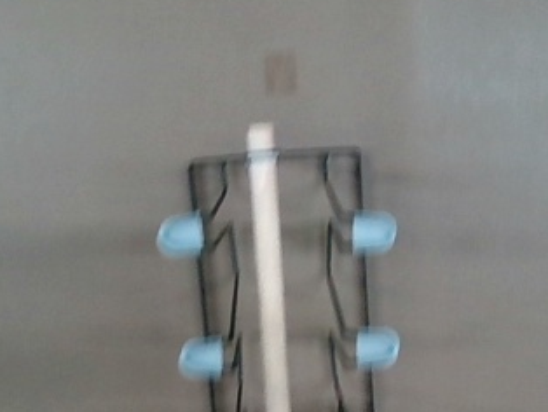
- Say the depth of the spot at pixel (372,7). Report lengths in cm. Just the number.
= 51.4
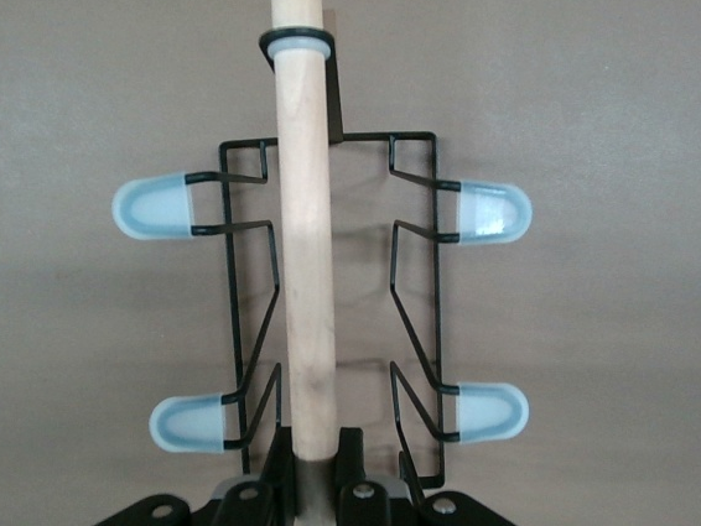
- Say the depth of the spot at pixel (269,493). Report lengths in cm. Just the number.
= 11.7
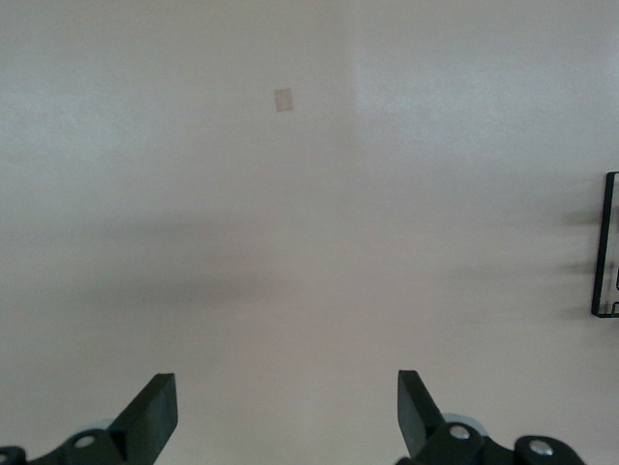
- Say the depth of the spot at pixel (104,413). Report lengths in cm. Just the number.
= 61.2
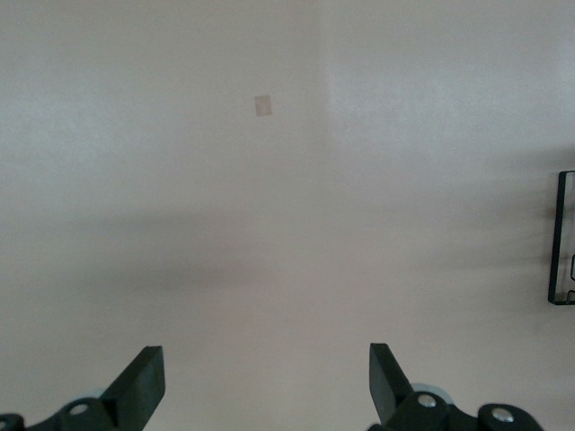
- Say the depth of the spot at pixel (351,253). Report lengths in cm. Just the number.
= 57.3
